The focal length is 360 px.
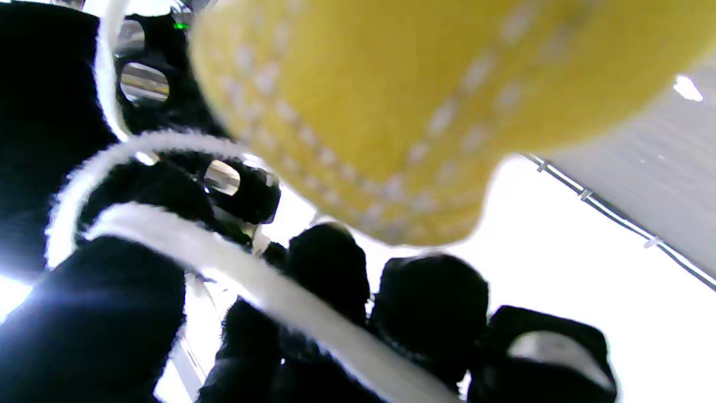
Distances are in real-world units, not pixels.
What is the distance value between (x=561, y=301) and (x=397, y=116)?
1.297 ft

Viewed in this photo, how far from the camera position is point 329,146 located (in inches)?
2.99

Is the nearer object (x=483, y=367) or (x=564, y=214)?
(x=483, y=367)

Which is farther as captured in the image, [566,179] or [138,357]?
[566,179]

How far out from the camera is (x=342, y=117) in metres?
0.072

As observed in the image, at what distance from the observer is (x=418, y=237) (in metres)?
0.086

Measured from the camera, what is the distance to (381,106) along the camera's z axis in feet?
0.226

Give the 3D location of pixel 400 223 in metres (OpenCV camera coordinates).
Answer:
(0.010, 0.005, 0.084)

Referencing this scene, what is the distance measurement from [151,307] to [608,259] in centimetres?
42.7

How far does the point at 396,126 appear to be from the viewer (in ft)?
0.231

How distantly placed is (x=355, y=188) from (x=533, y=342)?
0.159 ft

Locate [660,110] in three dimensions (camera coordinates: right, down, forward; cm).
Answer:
(10.9, -3.2, 14.1)

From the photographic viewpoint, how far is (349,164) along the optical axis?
0.253 ft

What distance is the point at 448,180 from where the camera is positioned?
76mm

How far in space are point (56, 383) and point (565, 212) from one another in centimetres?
43.9

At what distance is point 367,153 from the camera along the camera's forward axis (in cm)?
7.5

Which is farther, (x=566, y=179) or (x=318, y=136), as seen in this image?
(x=566, y=179)

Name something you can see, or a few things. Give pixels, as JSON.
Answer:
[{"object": "white lace", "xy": [284, 299]}]
